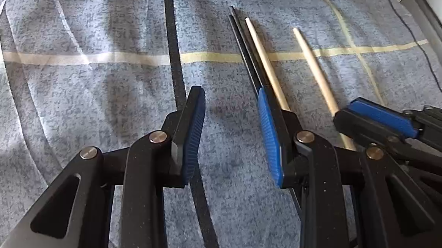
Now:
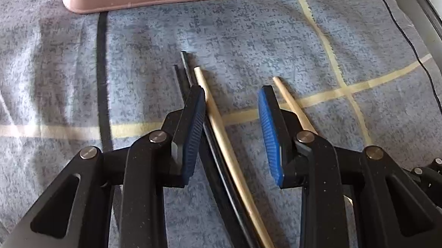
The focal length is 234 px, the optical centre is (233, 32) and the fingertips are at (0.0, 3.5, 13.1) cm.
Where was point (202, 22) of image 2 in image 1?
out of view
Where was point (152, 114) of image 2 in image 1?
[214, 47]
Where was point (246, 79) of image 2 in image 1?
[280, 31]
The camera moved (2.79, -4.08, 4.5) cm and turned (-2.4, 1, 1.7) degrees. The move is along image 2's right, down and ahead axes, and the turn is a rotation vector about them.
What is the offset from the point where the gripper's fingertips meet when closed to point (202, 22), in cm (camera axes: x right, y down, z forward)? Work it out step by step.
Same point in image 1: out of view, so can't triangulate
Depth by eye ≈ 16.6 cm
Right of the camera = (x - centre x) × depth / focal length = (202 - 233) × 16.6 / 234 = -2.2 cm
Down from the camera = (y - centre y) × depth / focal length = (22 - 32) × 16.6 / 234 = -0.7 cm
From the fingertips = (right, down, depth) - fingertips = (-2.2, -0.7, 16.6) - (0.0, 3.5, 13.1) = (-2.2, -4.2, 3.5) cm
Between the fingers? no
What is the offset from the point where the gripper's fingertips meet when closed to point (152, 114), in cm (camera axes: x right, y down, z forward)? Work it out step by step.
Same point in image 1: (214, 47)
Lens distortion: too large to triangulate
Depth by eye ≈ 11.7 cm
Right of the camera ≈ -4.4 cm
Down from the camera ≈ 4.5 cm
From the fingertips = (right, down, depth) - fingertips = (-4.4, 4.5, 11.7) - (0.0, 3.5, 13.1) = (-4.4, 1.0, -1.4) cm
Between the fingers? maybe
